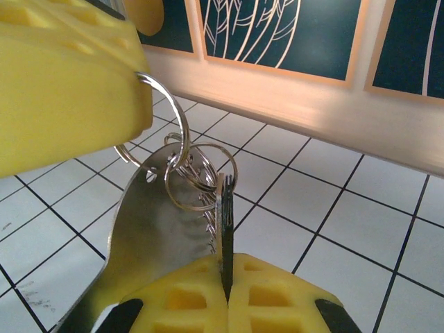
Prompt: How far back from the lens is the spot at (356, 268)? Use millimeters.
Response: 338 mm

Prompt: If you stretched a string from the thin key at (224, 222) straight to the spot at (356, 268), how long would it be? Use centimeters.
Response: 32.9 cm

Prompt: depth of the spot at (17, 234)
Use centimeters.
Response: 44.0 cm

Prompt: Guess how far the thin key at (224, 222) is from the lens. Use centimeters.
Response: 7.5 cm

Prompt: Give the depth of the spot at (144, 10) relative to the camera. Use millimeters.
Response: 658 mm

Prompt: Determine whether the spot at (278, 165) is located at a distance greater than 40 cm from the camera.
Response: yes

